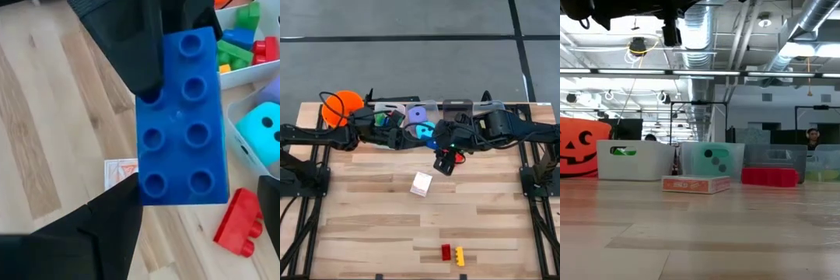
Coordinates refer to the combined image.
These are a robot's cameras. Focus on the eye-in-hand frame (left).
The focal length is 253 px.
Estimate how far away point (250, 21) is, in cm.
45.6
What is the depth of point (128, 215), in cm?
8.1
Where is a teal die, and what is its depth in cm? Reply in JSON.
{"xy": [267, 132], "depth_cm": 37.0}
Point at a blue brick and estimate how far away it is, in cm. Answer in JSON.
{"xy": [182, 117], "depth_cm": 9.0}
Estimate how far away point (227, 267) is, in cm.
39.8
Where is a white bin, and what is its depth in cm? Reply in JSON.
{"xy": [248, 39], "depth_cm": 46.7}
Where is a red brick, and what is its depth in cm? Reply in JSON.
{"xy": [240, 222], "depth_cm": 38.7}
